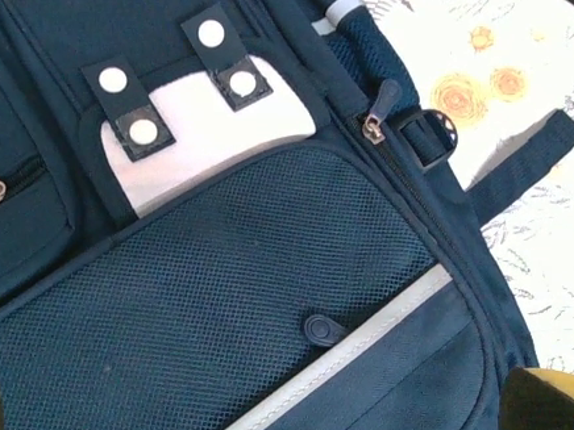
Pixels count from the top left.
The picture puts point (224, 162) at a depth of 25.7 centimeters.
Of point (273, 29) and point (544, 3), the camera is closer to point (273, 29).
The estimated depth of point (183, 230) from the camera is 23.6 centimeters.
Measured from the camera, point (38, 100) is 25.0 centimeters away.
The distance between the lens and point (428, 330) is 23.6 centimeters.
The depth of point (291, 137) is 26.7 centimeters.
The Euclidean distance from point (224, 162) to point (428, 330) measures 12.5 centimeters.
